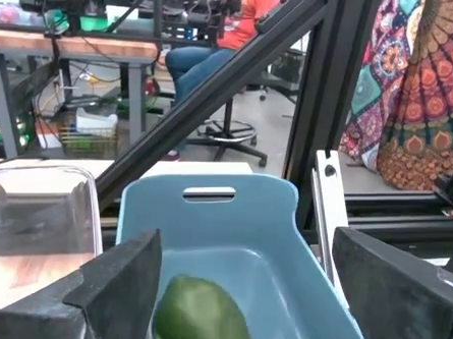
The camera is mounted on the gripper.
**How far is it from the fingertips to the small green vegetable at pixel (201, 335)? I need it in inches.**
around 2.8 inches

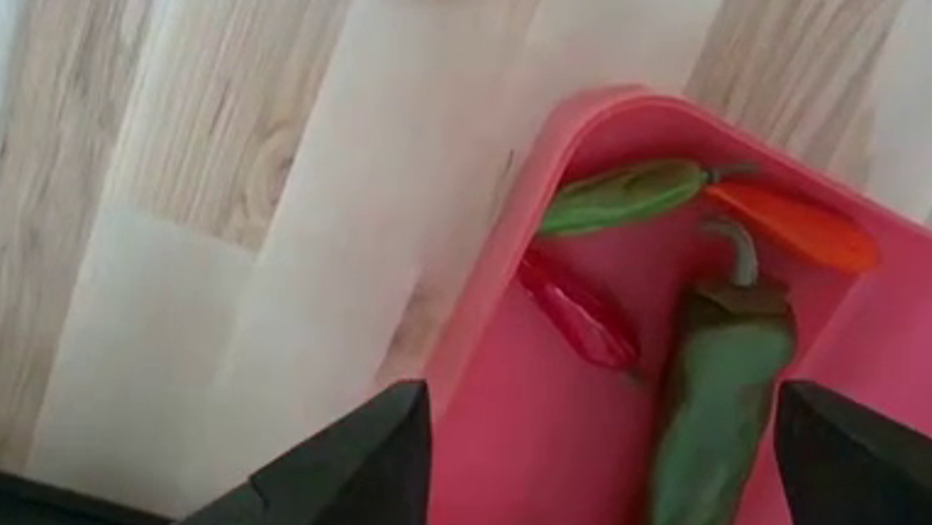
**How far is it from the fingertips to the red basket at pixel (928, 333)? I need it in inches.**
around 5.6 inches

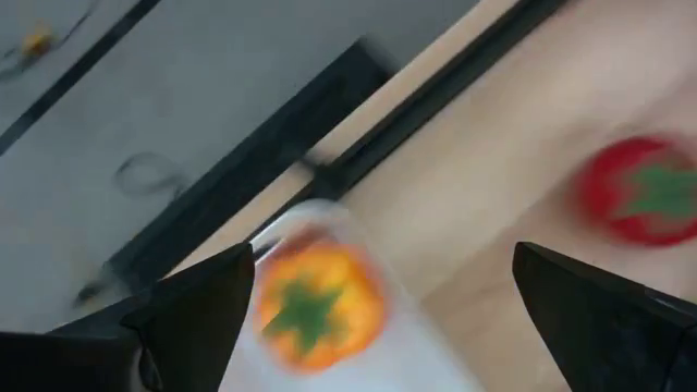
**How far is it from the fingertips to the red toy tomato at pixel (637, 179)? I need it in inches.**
around 6.5 inches

